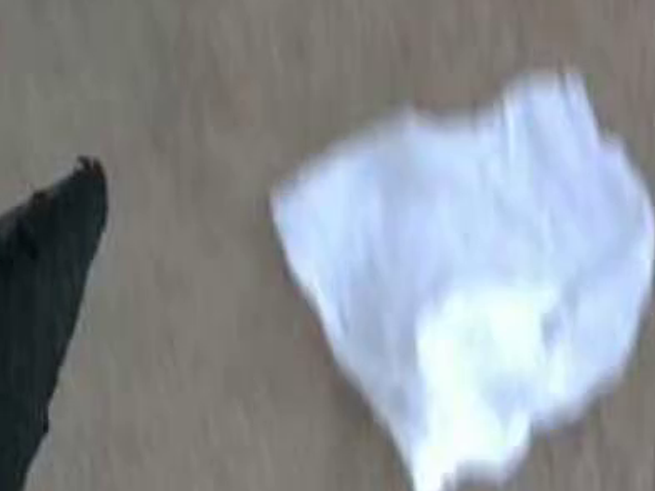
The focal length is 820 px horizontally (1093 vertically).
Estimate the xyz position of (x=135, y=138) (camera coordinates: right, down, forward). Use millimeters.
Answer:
(-61, -26, 264)

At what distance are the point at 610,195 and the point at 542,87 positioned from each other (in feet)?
0.116

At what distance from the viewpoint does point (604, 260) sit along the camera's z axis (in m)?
0.254

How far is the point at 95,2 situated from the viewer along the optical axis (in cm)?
26.7

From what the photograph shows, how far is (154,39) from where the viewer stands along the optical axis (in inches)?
10.52

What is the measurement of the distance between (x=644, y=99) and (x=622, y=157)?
19mm

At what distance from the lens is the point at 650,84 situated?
0.276 m

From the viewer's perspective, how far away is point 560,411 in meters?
0.258

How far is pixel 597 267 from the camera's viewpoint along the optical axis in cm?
25.2

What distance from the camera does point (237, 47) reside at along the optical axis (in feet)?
0.881

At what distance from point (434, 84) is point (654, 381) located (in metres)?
0.104

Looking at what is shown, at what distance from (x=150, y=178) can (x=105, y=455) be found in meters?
0.065

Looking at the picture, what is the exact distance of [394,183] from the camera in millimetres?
253

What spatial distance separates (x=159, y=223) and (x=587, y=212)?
0.447 ft

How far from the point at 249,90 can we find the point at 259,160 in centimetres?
1.8

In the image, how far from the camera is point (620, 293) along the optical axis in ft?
0.849

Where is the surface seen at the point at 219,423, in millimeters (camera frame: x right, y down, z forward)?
(-33, 41, 256)

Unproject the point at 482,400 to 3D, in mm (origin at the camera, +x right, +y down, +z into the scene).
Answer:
(46, 34, 240)
